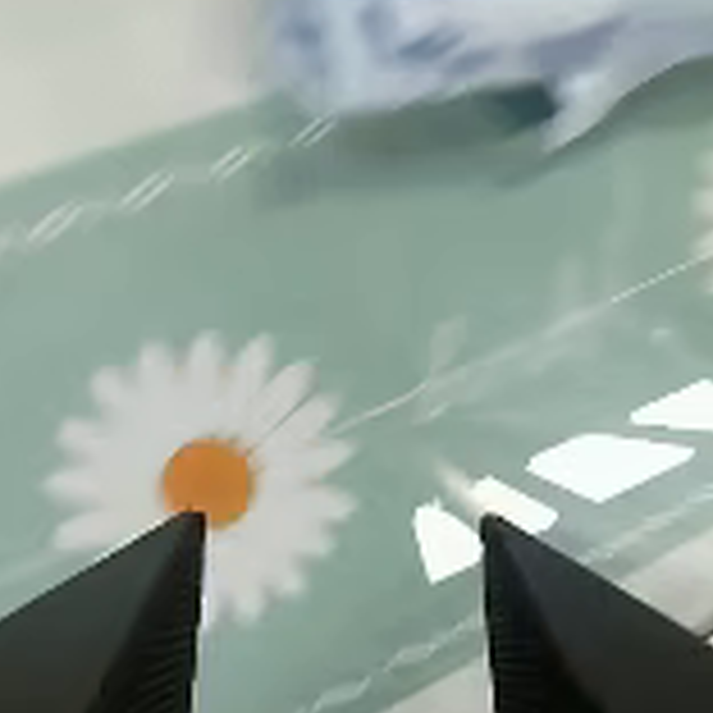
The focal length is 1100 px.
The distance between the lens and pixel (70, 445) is 38.2 cm.
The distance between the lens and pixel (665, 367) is 50.3 cm.
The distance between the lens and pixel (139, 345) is 38.8 cm.
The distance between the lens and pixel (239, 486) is 41.3 cm.
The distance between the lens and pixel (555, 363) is 47.3 cm.
